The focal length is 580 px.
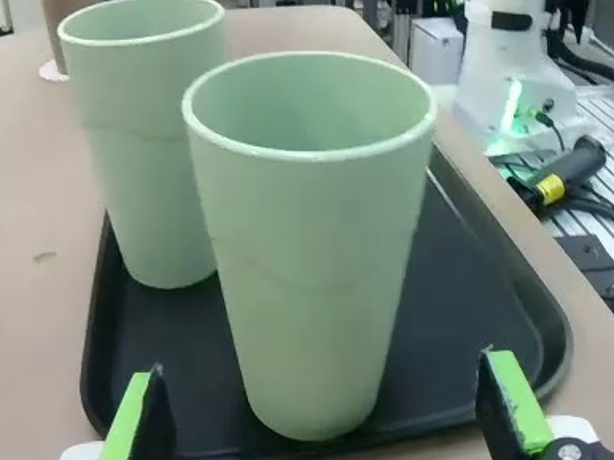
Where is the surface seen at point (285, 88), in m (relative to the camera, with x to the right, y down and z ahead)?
(-0.009, -0.056, 0.224)

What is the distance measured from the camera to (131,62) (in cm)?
24.6

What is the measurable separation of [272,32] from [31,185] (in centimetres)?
44.1

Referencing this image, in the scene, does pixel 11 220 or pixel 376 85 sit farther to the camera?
pixel 11 220

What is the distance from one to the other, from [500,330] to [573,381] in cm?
5.1

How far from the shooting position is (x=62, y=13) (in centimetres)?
59.1

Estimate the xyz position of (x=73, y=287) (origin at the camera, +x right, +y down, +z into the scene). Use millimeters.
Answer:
(-147, 37, 344)

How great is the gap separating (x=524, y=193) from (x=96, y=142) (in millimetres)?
501

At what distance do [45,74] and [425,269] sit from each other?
53.5 cm

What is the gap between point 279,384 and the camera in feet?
0.756

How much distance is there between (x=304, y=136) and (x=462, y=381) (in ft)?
0.481

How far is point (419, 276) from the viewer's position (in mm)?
349

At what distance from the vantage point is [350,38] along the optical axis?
0.744 m

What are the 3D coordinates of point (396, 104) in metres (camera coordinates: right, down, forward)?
(0.033, -0.046, 0.207)

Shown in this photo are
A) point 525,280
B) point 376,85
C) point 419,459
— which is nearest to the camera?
point 376,85

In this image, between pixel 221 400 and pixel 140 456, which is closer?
pixel 140 456

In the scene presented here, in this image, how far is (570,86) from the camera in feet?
2.608

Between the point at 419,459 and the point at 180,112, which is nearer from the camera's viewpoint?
the point at 419,459

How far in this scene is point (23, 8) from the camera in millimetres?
3560

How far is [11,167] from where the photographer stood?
1.519ft

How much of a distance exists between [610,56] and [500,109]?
0.446 meters

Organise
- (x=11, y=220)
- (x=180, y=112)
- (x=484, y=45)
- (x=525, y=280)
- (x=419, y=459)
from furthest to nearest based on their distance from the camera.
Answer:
1. (x=484, y=45)
2. (x=11, y=220)
3. (x=525, y=280)
4. (x=180, y=112)
5. (x=419, y=459)

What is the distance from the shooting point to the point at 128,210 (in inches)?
12.00
